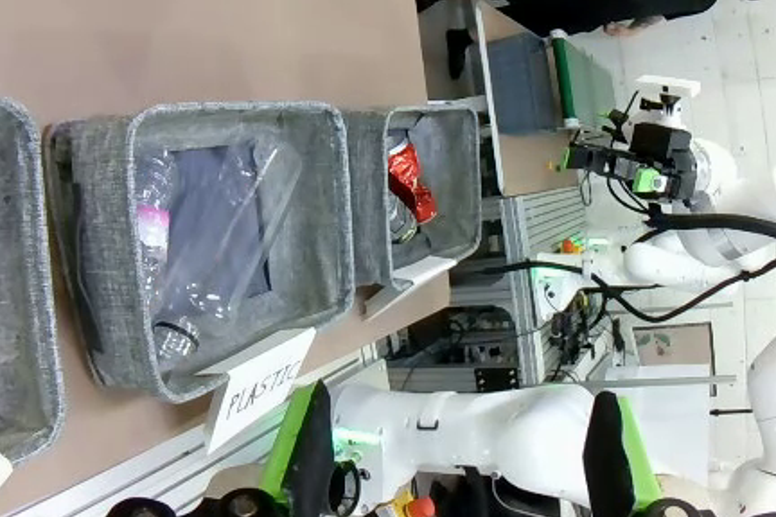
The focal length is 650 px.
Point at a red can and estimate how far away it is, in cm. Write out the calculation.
Position in the image: (414, 180)
Opposite edges: (394, 147), (423, 223)
Size in pixels = √((423 - 394)² + (223 - 147)²) = 81 px
Physical size ≈ 11.6 cm
Depth = focal length · physical size / size in pixels = 650 · 11.6 / 81 = 93.1 cm
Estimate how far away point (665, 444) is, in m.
1.727
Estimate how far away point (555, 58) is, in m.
1.957
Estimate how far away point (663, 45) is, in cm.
240.8
